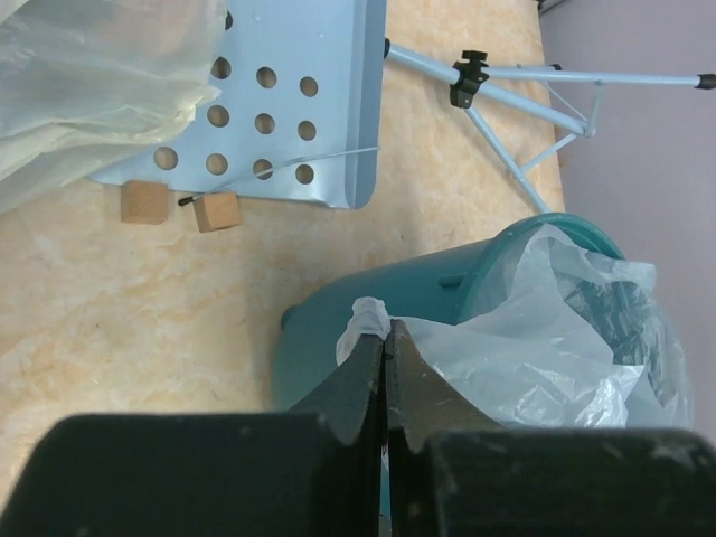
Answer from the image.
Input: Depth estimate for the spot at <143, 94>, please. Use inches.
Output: around 11 in
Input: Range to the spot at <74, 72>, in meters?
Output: around 0.25 m
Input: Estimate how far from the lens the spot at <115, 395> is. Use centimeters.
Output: around 40 cm
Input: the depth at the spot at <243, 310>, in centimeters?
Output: around 47 cm
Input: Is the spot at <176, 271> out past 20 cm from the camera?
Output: yep
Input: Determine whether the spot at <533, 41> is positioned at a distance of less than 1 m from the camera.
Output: yep
